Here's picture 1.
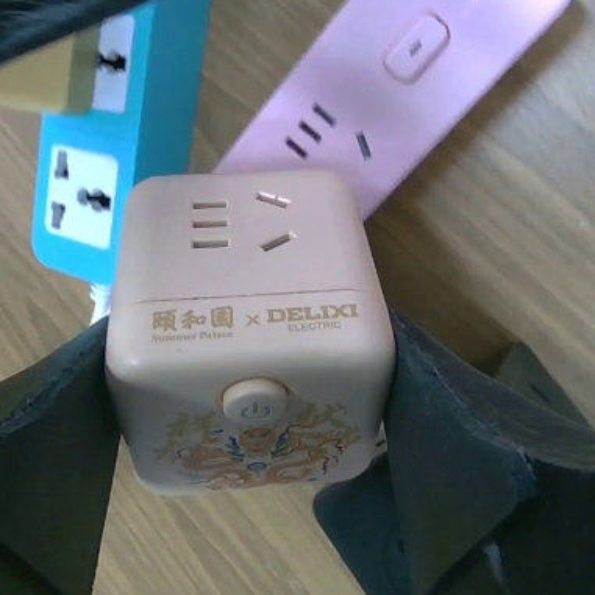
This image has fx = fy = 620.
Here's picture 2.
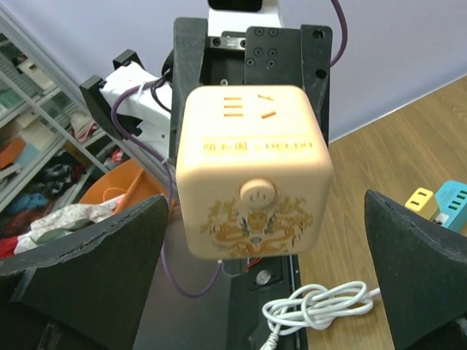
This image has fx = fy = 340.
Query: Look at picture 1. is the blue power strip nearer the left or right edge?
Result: left
